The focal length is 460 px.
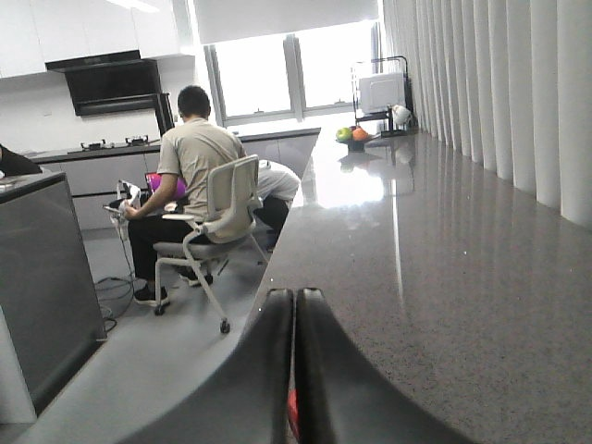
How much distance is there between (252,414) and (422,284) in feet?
2.513

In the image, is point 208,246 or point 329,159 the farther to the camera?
point 208,246

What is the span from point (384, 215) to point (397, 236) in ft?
0.542

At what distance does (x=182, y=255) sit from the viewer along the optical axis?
8.177ft

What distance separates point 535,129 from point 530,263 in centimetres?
43.4

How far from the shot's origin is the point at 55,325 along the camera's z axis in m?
2.123

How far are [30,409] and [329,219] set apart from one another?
62.03 inches

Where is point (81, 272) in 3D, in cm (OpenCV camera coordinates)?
(-108.2, 33.1, 234.3)

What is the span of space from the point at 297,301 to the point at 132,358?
2435 millimetres

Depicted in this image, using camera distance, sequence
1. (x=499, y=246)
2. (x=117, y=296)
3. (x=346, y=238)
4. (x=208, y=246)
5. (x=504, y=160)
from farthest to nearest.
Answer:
(x=117, y=296) > (x=208, y=246) > (x=504, y=160) > (x=346, y=238) > (x=499, y=246)

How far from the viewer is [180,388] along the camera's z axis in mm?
2011

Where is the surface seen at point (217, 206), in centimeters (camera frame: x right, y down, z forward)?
(-40.2, -0.3, 238.2)

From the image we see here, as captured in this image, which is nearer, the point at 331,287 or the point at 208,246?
the point at 331,287

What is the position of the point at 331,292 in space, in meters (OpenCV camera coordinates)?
(0.065, 0.152, 0.809)

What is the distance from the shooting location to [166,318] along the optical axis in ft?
8.717

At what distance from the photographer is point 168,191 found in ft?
7.826

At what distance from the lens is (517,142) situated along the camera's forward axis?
124.8 cm

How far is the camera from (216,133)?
2.483 metres

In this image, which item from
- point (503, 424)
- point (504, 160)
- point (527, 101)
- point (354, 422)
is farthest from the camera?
point (504, 160)

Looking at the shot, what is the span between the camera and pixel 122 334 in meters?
2.552

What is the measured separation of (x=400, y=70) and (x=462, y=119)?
1.421 m

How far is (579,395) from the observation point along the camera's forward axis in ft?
1.614
